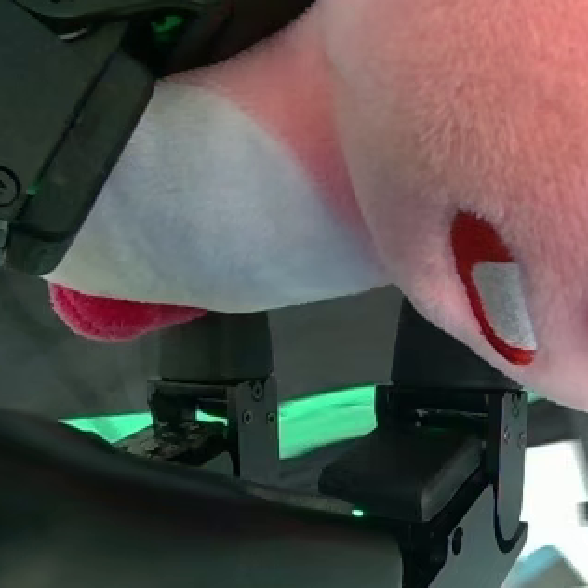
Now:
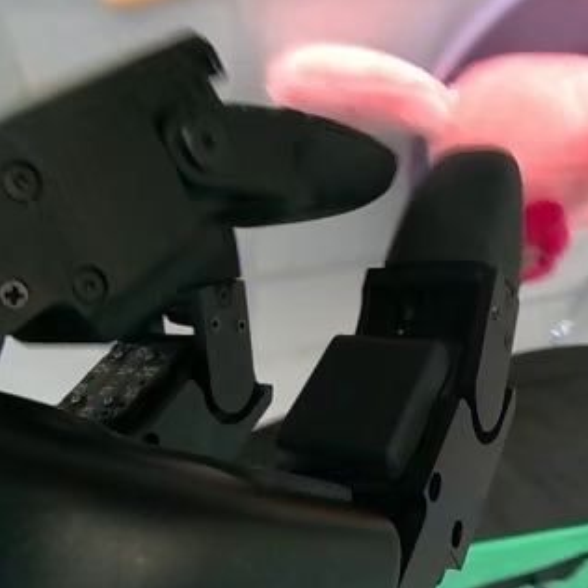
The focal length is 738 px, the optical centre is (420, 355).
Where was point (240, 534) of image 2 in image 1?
on the gripper
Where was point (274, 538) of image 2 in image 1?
on the gripper
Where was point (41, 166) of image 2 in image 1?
on the gripper
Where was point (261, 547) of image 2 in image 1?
on the gripper
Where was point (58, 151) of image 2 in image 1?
on the gripper
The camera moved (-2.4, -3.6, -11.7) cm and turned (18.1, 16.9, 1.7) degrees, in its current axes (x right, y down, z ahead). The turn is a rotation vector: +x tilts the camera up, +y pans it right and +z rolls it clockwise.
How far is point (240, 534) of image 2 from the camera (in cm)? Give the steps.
In image 1: it moves with the camera, so can't triangulate
Estimated depth ≈ 7.0 cm
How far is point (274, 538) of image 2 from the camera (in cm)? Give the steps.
In image 1: it moves with the camera, so can't triangulate
Estimated depth ≈ 7.3 cm
